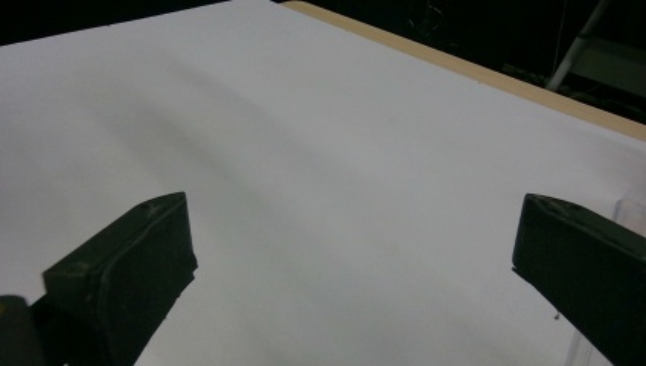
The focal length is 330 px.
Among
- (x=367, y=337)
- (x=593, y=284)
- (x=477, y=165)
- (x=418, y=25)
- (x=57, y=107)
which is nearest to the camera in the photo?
(x=593, y=284)

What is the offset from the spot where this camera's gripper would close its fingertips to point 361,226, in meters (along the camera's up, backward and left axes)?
(-0.023, -0.107, -0.017)

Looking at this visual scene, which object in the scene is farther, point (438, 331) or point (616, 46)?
point (616, 46)

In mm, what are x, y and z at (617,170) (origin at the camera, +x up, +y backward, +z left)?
(10, -276, -248)

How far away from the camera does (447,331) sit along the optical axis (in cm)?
17.3

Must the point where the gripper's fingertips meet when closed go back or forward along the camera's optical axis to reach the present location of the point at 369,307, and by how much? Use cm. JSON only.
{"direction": "forward", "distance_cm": 6.7}

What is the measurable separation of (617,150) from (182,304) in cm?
37.3

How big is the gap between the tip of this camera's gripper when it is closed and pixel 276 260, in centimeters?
10.0

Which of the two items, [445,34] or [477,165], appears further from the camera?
[445,34]

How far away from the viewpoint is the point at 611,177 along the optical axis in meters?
0.268

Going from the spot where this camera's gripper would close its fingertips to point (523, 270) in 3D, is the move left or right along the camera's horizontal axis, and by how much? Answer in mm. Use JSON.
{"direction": "right", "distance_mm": 44}

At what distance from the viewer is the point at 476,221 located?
0.228 m

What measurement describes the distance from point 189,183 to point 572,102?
1.468 ft

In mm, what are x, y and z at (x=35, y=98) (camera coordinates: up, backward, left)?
(77, -301, 262)

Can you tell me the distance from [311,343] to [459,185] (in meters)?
0.162

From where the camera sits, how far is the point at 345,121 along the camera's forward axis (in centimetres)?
30.6

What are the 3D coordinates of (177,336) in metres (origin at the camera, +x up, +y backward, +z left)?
(-0.076, -0.163, 0.072)

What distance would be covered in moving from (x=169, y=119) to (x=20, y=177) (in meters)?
0.111

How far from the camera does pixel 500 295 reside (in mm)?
189

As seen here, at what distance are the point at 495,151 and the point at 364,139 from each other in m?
0.114

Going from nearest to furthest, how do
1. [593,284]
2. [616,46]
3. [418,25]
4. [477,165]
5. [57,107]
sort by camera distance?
1. [593,284]
2. [477,165]
3. [57,107]
4. [616,46]
5. [418,25]

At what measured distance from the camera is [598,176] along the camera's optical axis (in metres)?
0.270

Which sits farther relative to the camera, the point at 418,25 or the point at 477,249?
the point at 418,25

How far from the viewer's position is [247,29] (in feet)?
1.478

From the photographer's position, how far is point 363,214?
22.7 cm

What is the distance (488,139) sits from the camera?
0.298 metres

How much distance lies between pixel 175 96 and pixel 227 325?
0.770ft
